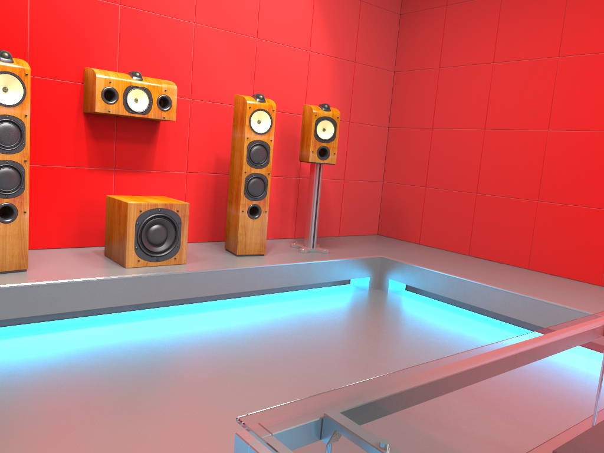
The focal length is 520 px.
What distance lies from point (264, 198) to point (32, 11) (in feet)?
5.55

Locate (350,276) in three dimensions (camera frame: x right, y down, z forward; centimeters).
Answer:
(34, 35, 367)

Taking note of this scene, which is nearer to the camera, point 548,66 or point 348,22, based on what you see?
point 548,66

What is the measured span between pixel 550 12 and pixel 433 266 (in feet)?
6.41

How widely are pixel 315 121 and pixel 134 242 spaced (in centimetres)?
151

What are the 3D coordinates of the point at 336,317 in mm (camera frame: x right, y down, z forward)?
(206, 540, 3119)

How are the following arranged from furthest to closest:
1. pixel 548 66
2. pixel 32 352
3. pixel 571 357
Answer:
pixel 548 66, pixel 32 352, pixel 571 357

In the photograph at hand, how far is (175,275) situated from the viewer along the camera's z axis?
283 centimetres

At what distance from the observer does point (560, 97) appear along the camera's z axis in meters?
3.60

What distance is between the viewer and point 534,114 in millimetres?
3744

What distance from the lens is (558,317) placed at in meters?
2.84

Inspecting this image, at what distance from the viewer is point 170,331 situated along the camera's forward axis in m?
2.64

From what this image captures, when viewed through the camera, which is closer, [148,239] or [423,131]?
[148,239]

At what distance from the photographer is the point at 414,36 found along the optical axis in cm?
456

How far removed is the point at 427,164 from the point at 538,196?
3.32ft

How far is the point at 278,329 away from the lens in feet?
9.23

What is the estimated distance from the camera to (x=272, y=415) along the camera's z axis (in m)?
0.50

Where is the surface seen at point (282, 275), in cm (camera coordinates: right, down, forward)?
(-12, 31, 330)

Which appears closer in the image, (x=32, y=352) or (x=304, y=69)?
(x=32, y=352)

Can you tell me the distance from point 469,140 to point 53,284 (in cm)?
317

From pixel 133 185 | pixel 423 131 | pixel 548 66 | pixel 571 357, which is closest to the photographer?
pixel 571 357

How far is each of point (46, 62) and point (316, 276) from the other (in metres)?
2.07

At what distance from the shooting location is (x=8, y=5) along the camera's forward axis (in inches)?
111
